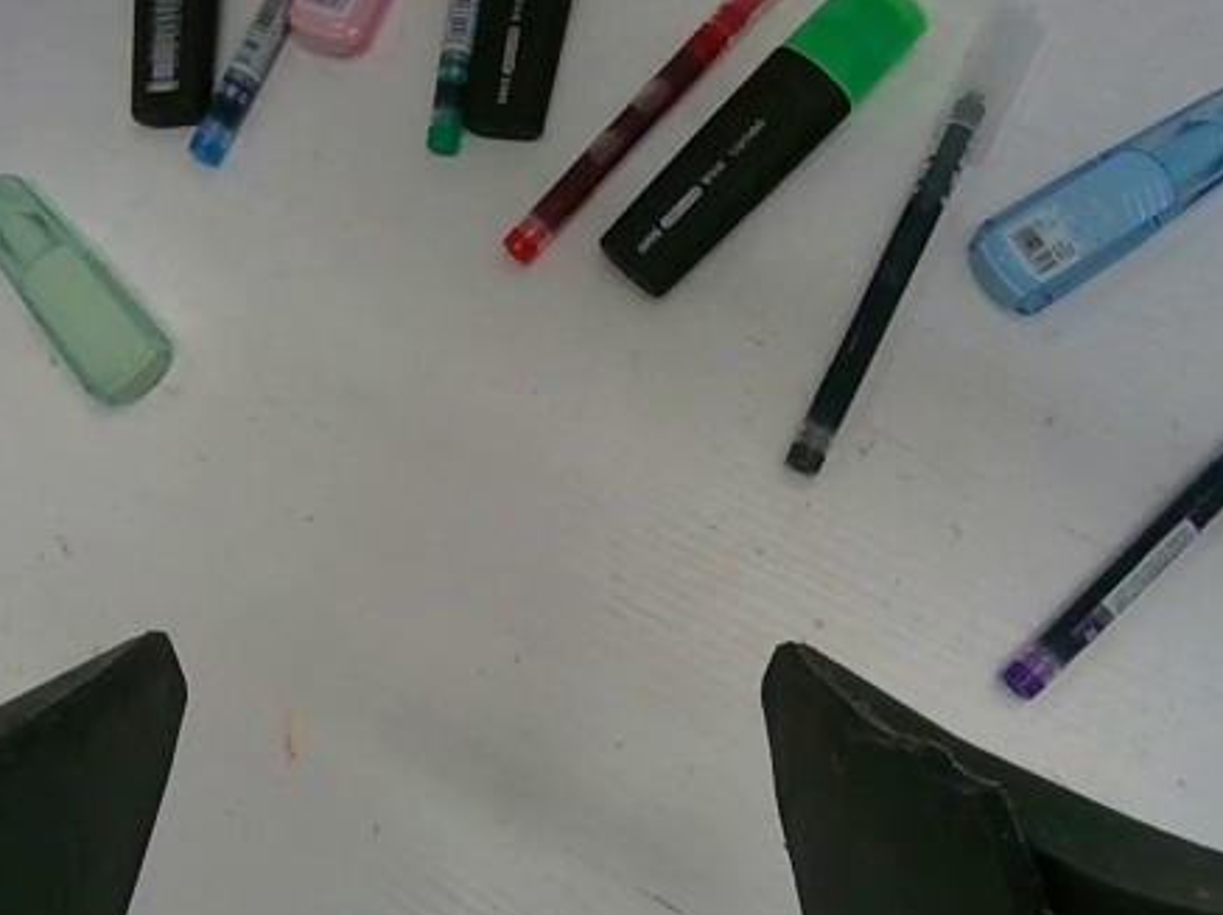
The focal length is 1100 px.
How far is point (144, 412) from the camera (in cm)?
32.1
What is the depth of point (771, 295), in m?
0.298
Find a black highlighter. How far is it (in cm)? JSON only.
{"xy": [854, 40], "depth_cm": 29.1}
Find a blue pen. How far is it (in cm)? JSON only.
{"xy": [250, 65], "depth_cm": 32.7}
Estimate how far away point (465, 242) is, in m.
0.314
